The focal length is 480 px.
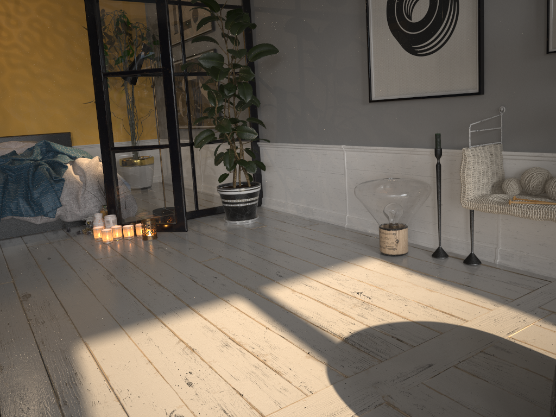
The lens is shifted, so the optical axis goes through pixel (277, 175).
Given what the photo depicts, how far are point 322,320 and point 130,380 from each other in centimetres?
78

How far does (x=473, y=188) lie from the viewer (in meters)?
2.29

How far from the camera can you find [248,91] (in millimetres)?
3541

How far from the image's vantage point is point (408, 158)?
2.97 meters

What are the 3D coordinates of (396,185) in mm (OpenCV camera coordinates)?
(645, 53, 2624)

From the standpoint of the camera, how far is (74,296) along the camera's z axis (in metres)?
2.44

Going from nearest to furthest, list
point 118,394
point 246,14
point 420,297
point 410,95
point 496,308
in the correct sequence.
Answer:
point 118,394
point 496,308
point 420,297
point 410,95
point 246,14

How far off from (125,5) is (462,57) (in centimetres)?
236

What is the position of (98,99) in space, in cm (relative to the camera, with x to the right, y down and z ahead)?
(-135, -57, 361)

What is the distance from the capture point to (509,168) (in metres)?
2.43

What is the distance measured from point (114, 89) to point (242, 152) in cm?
109

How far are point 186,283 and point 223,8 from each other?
2561mm

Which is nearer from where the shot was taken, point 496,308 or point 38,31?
point 496,308

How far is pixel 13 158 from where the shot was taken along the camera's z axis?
4.09 meters

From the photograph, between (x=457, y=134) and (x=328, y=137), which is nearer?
(x=457, y=134)

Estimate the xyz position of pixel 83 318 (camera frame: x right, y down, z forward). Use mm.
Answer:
(-869, 640, 2146)

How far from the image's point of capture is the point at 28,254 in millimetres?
3282

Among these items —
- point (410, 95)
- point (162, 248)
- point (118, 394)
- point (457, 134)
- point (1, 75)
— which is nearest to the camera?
point (118, 394)

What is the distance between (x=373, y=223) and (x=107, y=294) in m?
1.75

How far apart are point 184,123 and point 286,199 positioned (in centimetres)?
108

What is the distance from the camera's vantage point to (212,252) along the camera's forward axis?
306cm

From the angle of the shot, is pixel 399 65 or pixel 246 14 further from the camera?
pixel 246 14

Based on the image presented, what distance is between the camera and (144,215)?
3.68 meters
